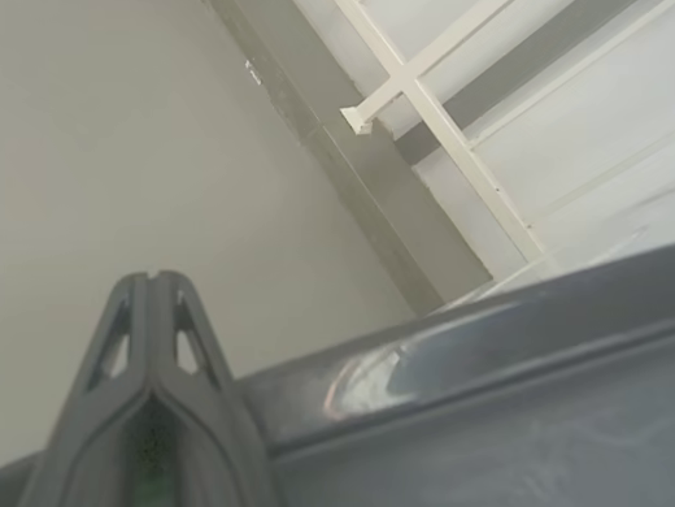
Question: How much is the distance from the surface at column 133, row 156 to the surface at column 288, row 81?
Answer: 452 mm

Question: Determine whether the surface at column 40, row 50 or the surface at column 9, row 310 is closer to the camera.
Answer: The surface at column 9, row 310

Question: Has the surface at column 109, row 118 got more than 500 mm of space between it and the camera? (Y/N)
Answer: Y

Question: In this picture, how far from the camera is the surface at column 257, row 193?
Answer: 1253 mm

